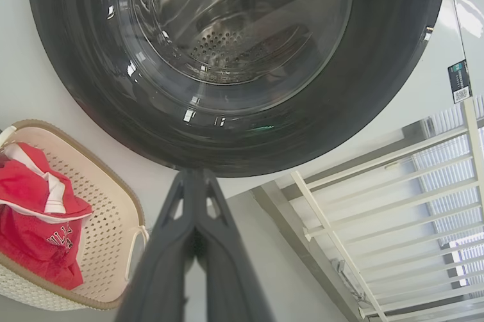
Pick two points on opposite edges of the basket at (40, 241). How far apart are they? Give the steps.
Actual size ~ 25.7 cm
Endpoints: (5, 295), (96, 158)
Size in pixels = sqrt((96 - 5)**2 + (295 - 158)**2) = 164 px
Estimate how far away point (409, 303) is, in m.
2.39
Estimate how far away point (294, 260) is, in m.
1.86
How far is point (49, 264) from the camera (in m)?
0.50
